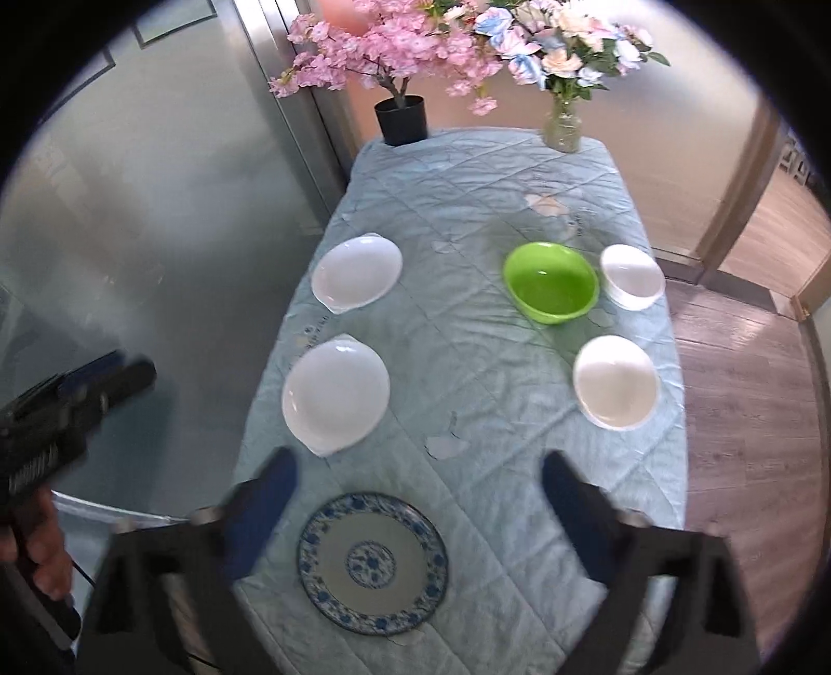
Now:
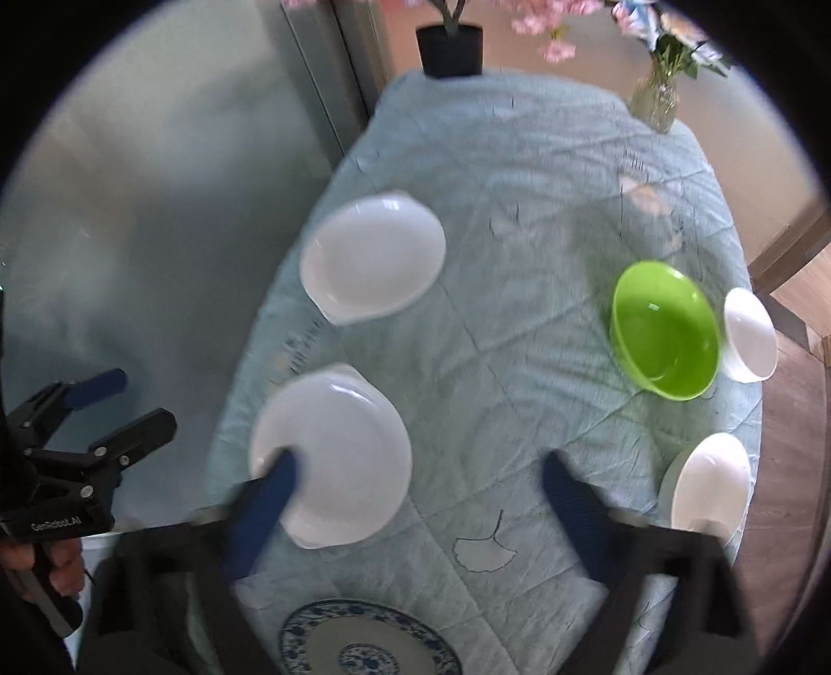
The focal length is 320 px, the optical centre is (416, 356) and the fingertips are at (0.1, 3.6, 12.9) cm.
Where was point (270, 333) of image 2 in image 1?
[293, 327]
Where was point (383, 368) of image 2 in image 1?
[367, 336]
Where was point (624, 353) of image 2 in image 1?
[516, 298]
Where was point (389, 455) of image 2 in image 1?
[375, 384]
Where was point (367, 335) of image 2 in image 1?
[356, 319]
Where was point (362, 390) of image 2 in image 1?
[356, 347]
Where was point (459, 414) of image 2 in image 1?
[418, 355]
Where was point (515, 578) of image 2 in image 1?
[473, 463]
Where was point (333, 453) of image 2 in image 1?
[337, 389]
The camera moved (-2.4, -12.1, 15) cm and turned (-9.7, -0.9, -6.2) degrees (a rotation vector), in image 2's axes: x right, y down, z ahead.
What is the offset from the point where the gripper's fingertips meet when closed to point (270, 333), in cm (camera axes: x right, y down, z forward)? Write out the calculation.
Match in image 1: (293, 327)
Lens distortion: small
With the camera's turn undone = (293, 327) rotated by (9.7, 0.9, 6.2) degrees = (302, 258)
Disparity in y = 258 - 333 = -75 px
Pixels from centre = 258 - 356 = -98 px
Depth = (focal length * move down - pixels from centre * move ahead) / disparity = (320 * (-12.1) - (-98) * 15) / (-75) = (-3872 - (-1470)) / (-75) = -2402 / (-75) = 32.0 cm
Right of the camera ~ -15.8 cm
Down from the camera ~ -2.5 cm
From the fingertips = (right, down, depth) - fingertips = (-15.8, -2.5, 32.0) - (0.1, 3.6, 12.9) = (-15.9, -6.1, 19.1) cm
Between the fingers? no
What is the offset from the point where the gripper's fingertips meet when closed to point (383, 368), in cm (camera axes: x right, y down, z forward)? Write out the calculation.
Match in image 1: (367, 336)
Lens distortion: small
With the camera's turn undone = (367, 336) rotated by (9.7, 0.9, 6.2) degrees = (376, 276)
Disparity in y = 276 - 368 = -92 px
Pixels from centre = 276 - 356 = -80 px
Depth = (focal length * move down - pixels from centre * move ahead) / disparity = (320 * (-12.1) - (-80) * 15) / (-92) = (-3872 - (-1200)) / (-92) = -2672 / (-92) = 29.0 cm
Right of the camera = (x - centre x) * depth / focal length = (383 - 416) * 29.0 / 320 = -3.0 cm
Down from the camera = (y - centre y) * depth / focal length = (368 - 356) * 29.0 / 320 = 1.1 cm
From the fingertips = (right, down, depth) - fingertips = (-3.0, 1.1, 29.0) - (0.1, 3.6, 12.9) = (-3.1, -2.5, 16.1) cm
Between the fingers? no
